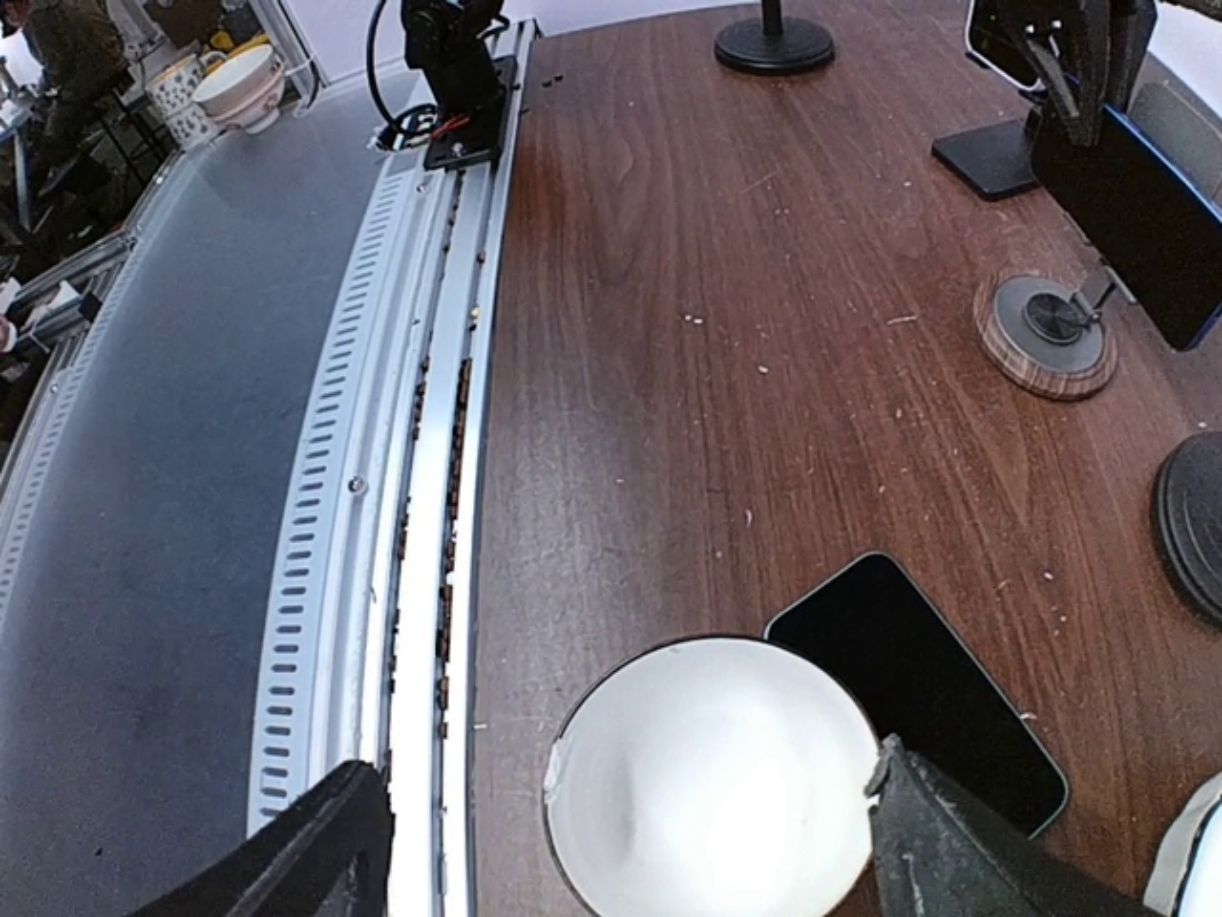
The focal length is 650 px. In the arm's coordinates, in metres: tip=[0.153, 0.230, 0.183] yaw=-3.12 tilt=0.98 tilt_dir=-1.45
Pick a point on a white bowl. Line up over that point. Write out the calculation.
White bowl: at (711, 772)
Going straight down, the gripper lands at: (687, 808)
Gap right in the picture: about 0.009 m
Gap up in the picture: about 0.012 m
Picture right, in the arm's axes = (cos(yaw), sin(yaw)) = (cos(-3.12), sin(-3.12)) = (-1.000, -0.022)
Picture up, in the arm's axes = (-sin(yaw), cos(yaw)) = (0.022, -1.000)
Move = gap right * picture right + gap up * picture up = 0.009 * (-1.000, -0.022) + 0.012 * (0.022, -1.000) = (-0.009, -0.012) m
New position = tip + move = (0.153, 0.230) + (-0.009, -0.012) = (0.144, 0.218) m
Length of the move = sqrt((-0.009)^2 + (-0.012)^2) = 0.015 m
Lined up before moving (within 0.02 m)? 0.015 < 0.02, so yes
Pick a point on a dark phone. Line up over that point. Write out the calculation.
Dark phone: at (1135, 205)
Going straight down, the gripper lands at: (687, 808)
Gap right in the picture: about 0.236 m
Gap up in the picture: about 0.211 m
Picture right, in the arm's axes = (cos(yaw), sin(yaw)) = (cos(-3.12), sin(-3.12)) = (-1.000, -0.022)
Picture up, in the arm's axes = (-sin(yaw), cos(yaw)) = (0.022, -1.000)
Move = gap right * picture right + gap up * picture up = 0.236 * (-1.000, -0.022) + 0.211 * (0.022, -1.000) = (-0.231, -0.216) m
New position = tip + move = (0.153, 0.230) + (-0.231, -0.216) = (-0.078, 0.014) m
Length of the move = sqrt((-0.231)^2 + (-0.216)^2) = 0.316 m
Lined up before moving (within 0.02 m)? 0.316 >= 0.02, so no
